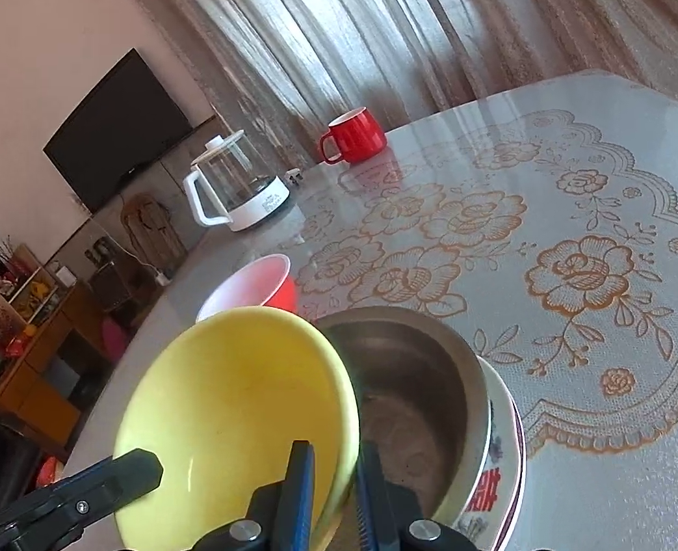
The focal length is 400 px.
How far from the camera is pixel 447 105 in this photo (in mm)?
1697

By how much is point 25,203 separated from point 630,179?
330.3 cm

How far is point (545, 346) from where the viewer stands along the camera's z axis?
0.229 m

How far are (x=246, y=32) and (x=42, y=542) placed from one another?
6.519 feet

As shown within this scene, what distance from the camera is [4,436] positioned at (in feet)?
5.819

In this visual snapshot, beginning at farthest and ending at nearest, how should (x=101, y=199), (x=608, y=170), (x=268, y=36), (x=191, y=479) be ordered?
(x=101, y=199) → (x=268, y=36) → (x=608, y=170) → (x=191, y=479)

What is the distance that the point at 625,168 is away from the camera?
0.337 m

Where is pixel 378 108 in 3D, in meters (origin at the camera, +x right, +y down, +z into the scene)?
(0.183, -0.784, 1.752)

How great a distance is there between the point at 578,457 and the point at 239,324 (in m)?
0.179

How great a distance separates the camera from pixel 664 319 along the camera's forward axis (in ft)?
0.629

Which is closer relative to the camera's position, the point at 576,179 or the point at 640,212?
the point at 640,212

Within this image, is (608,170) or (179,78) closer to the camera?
(608,170)

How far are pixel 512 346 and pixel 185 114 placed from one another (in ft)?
6.932

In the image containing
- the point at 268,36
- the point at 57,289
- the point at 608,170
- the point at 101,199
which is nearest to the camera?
the point at 608,170

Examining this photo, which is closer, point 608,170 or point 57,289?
point 608,170

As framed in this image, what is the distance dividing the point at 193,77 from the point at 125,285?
143.4 cm

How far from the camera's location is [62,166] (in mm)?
2093

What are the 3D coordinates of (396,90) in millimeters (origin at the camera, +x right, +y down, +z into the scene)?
(261, -861, 1689)

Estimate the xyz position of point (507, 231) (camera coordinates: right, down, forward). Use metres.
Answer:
(0.155, -0.045, 0.348)

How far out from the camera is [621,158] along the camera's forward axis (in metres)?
0.354

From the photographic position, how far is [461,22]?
1.441 metres

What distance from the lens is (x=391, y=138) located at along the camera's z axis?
769 mm

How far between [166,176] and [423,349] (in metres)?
2.305
